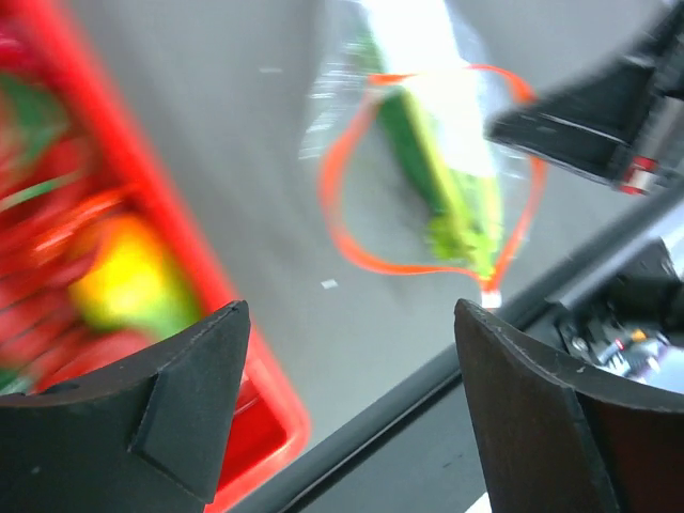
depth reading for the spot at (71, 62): 22.6 centimetres
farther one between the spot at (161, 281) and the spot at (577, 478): the spot at (161, 281)
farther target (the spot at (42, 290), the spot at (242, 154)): the spot at (242, 154)
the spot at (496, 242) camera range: 36.7 centimetres
